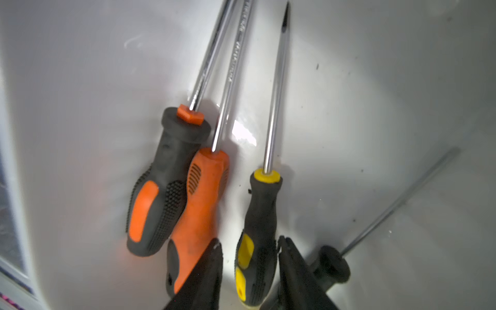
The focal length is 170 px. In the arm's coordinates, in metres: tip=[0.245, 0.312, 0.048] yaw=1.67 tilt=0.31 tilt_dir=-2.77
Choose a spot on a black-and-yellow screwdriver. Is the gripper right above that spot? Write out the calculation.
Black-and-yellow screwdriver: at (260, 215)
Where the gripper would land: (250, 240)
Offset right in the picture: about 0.006 m
Offset up in the picture: about 0.016 m
Picture right, in the arm's axes = (cos(yaw), sin(yaw)) = (cos(1.67), sin(1.67)) = (-0.099, 0.995)
Picture up, in the arm's axes = (-sin(yaw), cos(yaw)) = (-0.995, -0.099)
Move = offset right * picture right + offset up * picture up = 0.006 * (-0.099, 0.995) + 0.016 * (-0.995, -0.099) = (-0.017, 0.004) m
New position = tip + move = (0.245, 0.312) + (-0.017, 0.004) = (0.228, 0.316) m
Length of the move = sqrt((-0.017)^2 + 0.004^2) = 0.017 m
Lined up (within 0.02 m)? 0.017 < 0.02, so yes
